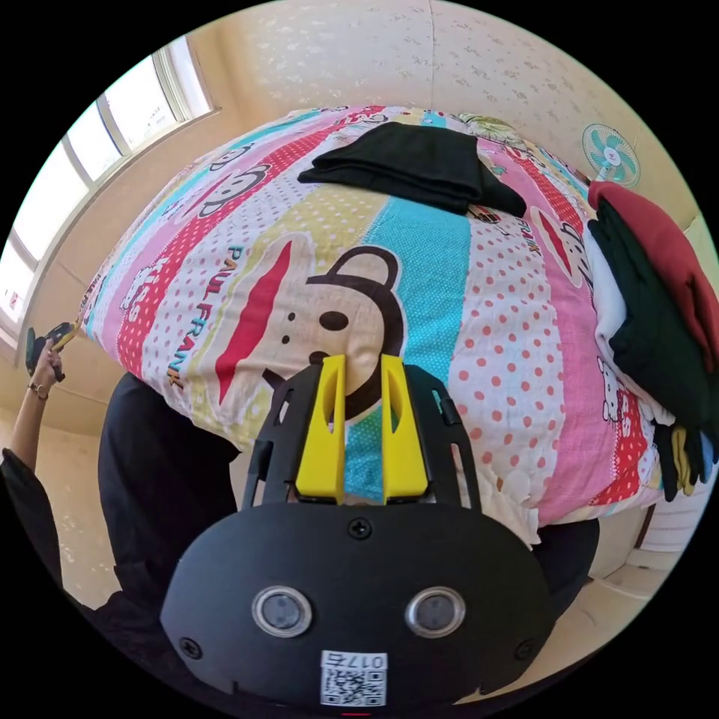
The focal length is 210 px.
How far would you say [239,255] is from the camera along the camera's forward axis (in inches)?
7.35

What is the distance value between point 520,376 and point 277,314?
0.202 metres

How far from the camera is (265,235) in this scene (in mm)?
196

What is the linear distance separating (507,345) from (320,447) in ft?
0.525

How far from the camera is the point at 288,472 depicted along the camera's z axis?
6.3cm

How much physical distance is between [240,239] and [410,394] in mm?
255

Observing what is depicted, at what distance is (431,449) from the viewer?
70 mm

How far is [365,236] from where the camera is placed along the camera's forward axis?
0.615ft

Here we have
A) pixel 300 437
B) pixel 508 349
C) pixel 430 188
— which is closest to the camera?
pixel 300 437

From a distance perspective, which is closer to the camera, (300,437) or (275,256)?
(300,437)

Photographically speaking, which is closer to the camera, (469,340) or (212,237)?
(469,340)

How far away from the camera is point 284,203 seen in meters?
0.221

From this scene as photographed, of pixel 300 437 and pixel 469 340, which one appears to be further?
pixel 469 340

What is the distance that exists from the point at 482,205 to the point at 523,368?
26.2cm

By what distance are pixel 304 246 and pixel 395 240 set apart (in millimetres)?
92

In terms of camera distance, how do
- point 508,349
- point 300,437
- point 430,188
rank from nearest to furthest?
point 300,437
point 508,349
point 430,188

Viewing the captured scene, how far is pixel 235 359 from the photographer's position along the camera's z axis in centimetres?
15.2

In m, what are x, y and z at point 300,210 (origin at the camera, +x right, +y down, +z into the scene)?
(-0.072, -0.195, 0.211)

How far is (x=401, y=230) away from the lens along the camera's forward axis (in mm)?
191

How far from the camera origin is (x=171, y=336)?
0.530 feet

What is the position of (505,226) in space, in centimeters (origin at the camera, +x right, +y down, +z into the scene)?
(20.0, -19.2, 20.4)

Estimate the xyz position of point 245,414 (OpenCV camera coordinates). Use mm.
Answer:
(-85, 35, 142)
